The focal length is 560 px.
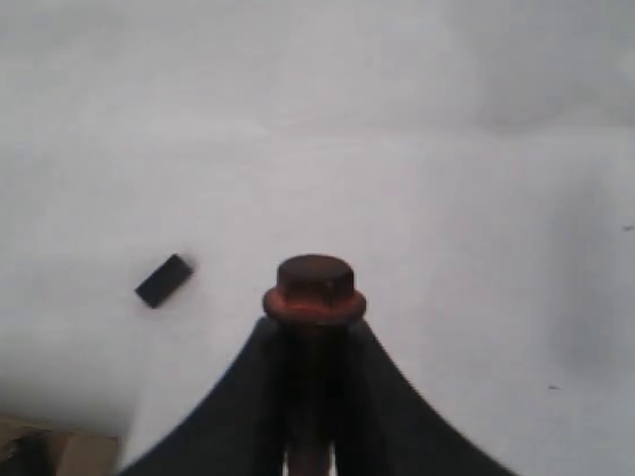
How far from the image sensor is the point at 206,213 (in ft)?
1.137

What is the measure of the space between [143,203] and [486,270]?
0.210 meters

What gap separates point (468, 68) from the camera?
0.352 metres

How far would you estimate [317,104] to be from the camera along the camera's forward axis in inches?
14.08

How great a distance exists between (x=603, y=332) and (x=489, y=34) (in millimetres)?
190

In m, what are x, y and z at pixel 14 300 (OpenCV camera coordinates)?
(-0.185, 0.038, 0.347)

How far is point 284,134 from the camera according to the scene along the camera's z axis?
13.96 inches

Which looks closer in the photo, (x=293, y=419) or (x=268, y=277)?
(x=293, y=419)

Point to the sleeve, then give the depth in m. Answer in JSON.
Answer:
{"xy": [165, 280], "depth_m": 0.323}

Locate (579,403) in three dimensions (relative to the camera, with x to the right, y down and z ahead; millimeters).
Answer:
(131, 83, 293)

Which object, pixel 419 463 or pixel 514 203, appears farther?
pixel 514 203

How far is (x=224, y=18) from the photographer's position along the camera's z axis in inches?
15.27

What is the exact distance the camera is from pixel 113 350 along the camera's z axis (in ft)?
1.055

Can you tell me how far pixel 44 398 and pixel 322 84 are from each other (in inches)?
9.74

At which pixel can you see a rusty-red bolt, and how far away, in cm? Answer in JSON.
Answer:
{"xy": [314, 291], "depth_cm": 10.0}

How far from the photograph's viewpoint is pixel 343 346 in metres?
0.102

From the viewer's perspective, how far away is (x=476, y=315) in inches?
11.99

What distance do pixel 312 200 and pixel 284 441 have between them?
0.245 metres
